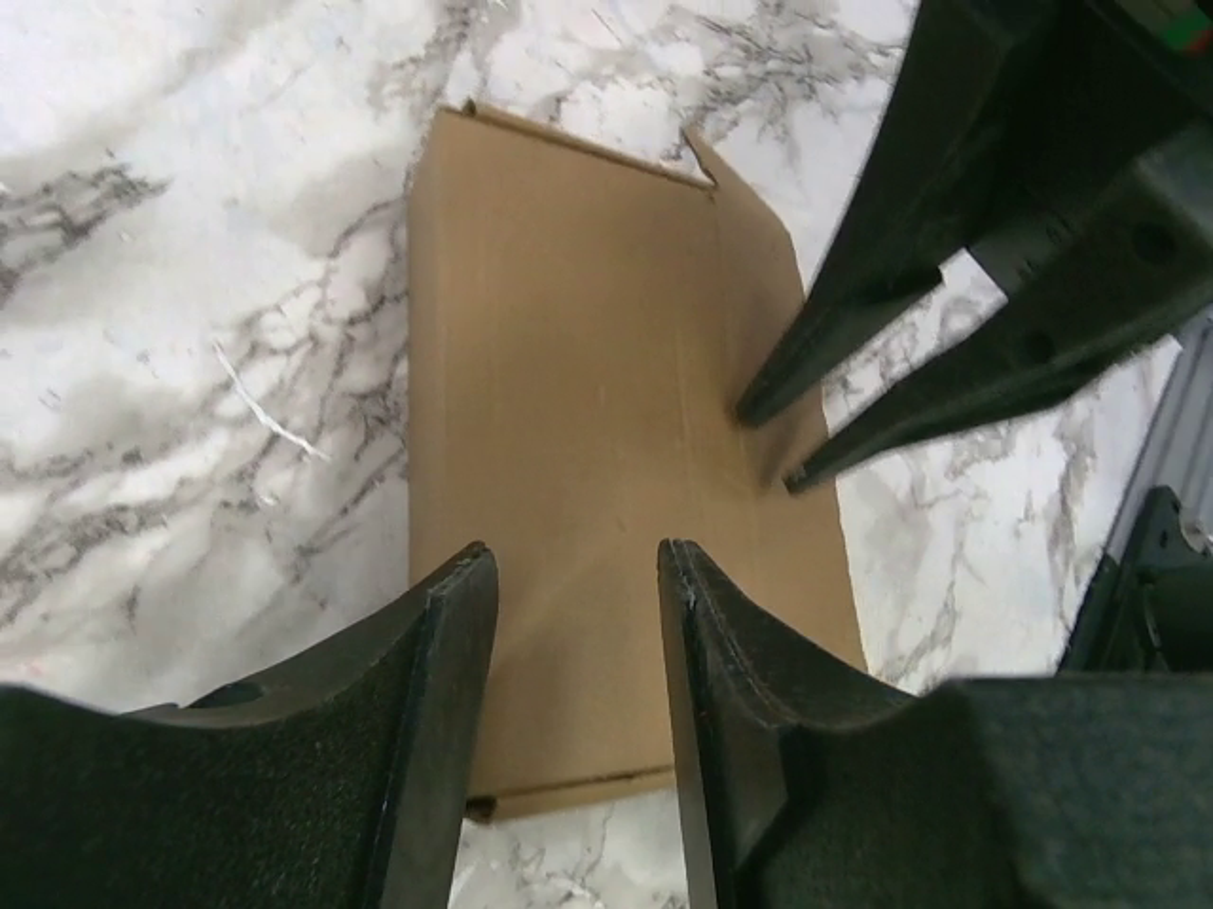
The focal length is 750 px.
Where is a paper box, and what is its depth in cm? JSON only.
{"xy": [569, 436], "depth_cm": 19.0}
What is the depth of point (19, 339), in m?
0.177
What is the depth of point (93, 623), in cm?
17.1
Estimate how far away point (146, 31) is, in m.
0.210
